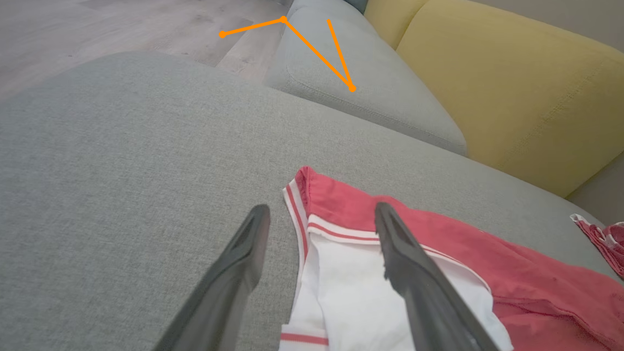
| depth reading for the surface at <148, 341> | 5 inches |
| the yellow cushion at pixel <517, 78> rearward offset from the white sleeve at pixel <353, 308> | 21 inches |
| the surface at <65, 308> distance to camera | 5 inches |
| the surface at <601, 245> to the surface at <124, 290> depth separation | 10 inches |
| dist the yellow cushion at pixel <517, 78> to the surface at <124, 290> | 36 inches |
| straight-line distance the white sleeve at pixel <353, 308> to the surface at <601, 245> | 20 inches |
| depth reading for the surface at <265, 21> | 93 inches |
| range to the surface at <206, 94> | 13 inches |
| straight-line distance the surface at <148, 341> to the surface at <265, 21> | 104 inches |
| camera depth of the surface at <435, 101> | 33 inches |
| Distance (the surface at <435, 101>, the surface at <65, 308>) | 37 inches |
